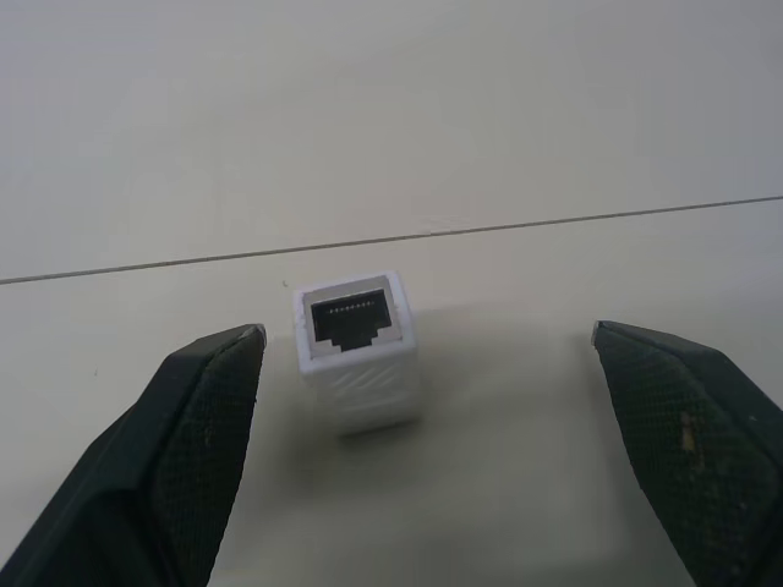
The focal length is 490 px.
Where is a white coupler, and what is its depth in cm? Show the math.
Position in the image: (357, 350)
Opposite edges: (298, 367), (416, 343)
Apparent size = sqrt((416 - 298)^2 + (367 - 343)^2) = 120 px
Physical size ≈ 2.1 cm
Depth = focal length * physical size / apparent size = 490 * 2.1 / 120 = 8.6 cm
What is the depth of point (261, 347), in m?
0.10
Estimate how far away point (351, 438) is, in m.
0.11
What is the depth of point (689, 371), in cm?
7.0
